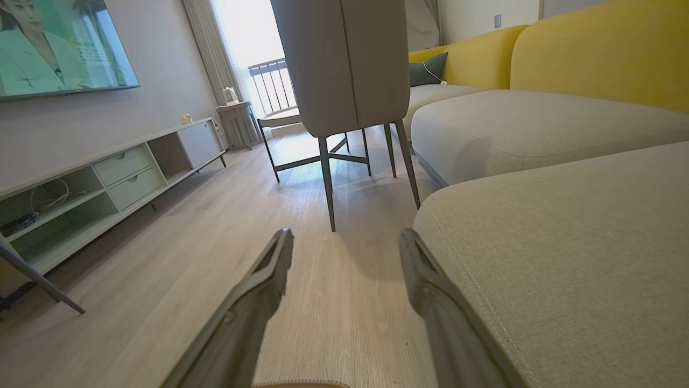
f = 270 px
How far away does pixel 578,115 sit from the point where this was shot? Give it in m. Just the number.
0.74
what is distance of pixel 326,208 to the camera
Give it in m. Just the number.
1.39
I'm trying to tell which is farther from the camera, pixel 107,145 or pixel 611,25.
pixel 107,145
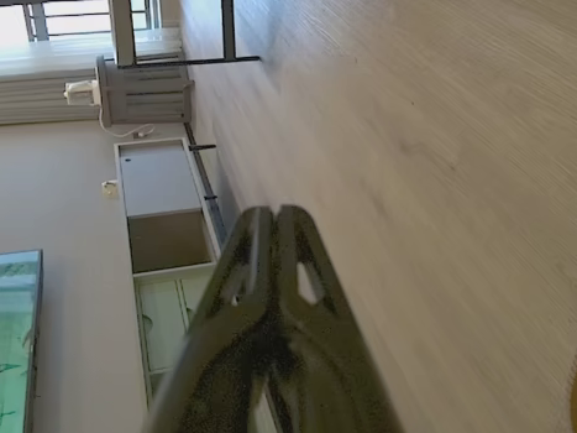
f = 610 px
How far away does pixel 515,413 sit from the point where this was shot? Give it in m. Just the number.
0.88
what is distance of pixel 78,398 to the camera
Give it in m. Just the number.
2.26
I'm trying to tell which is farther from the camera, pixel 278,0 or pixel 152,105.
pixel 152,105
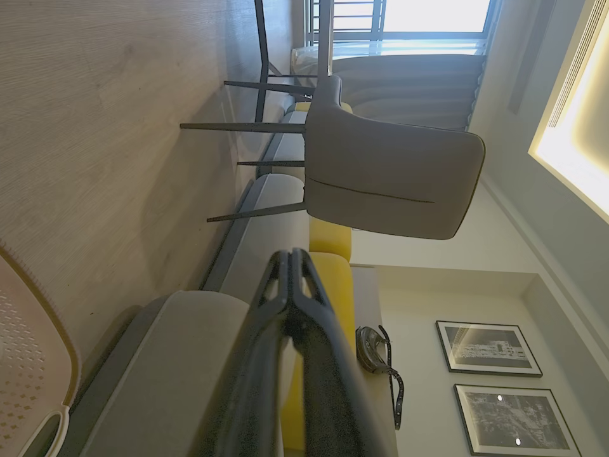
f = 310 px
How far away does pixel 596,393 sit from the point where this was shot? Give it in m. Just the number.
2.14
what is distance of pixel 450,409 to the camera
Give it in m. Just the number.
2.27
I'm trying to tell which is farther from the camera, pixel 63,91 or pixel 543,108.
pixel 543,108
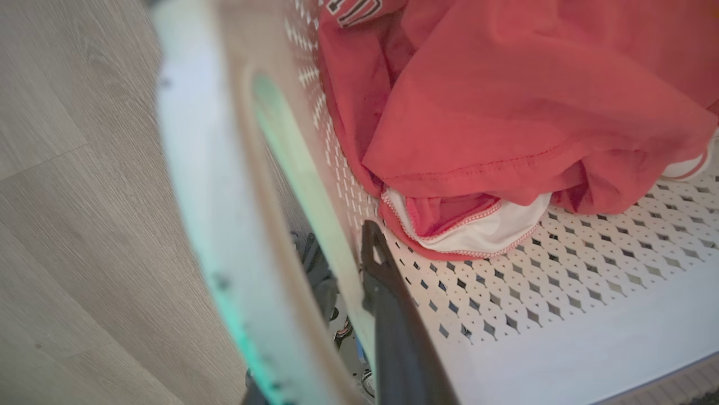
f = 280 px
How far away does pixel 157,232 sit from the point where this was shot? Give it in m. Just the number.
0.41
what is distance of pixel 87,26 to the camera
Give it in m. Just the number.
0.30
I'm trying to tell which is farther from the camera, pixel 219,378 or pixel 139,305.
pixel 219,378
